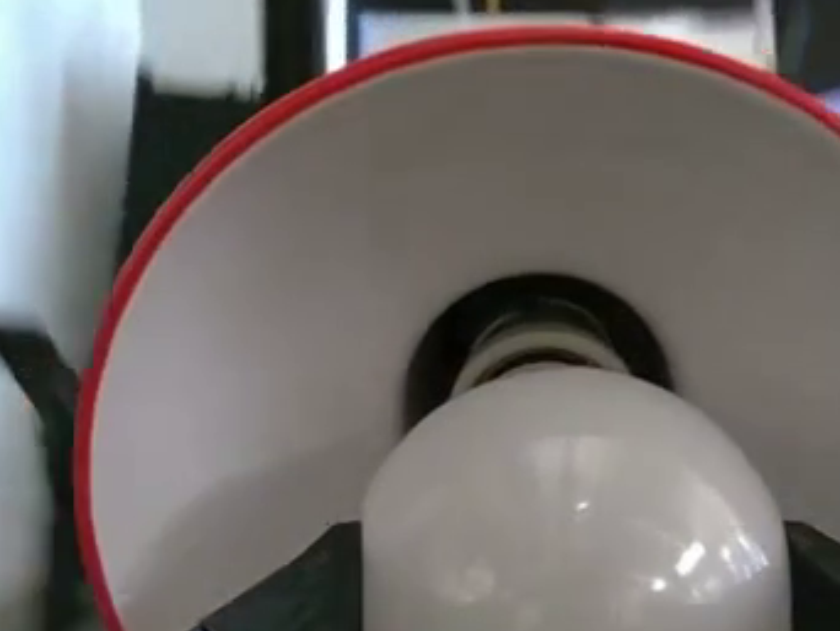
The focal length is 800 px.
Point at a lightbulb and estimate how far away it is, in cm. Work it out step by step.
Location: (575, 590)
Endpoints: (365, 601), (790, 591)
Size in the image = √((790 - 365)² + (601 - 591)²) = 425 px
Actual size ≈ 4.9 cm
Distance = focal length × actual size / size in the image = 800 × 4.9 / 425 = 9.2 cm
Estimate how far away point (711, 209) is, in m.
0.124
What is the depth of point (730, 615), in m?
0.088
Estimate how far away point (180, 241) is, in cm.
11.0
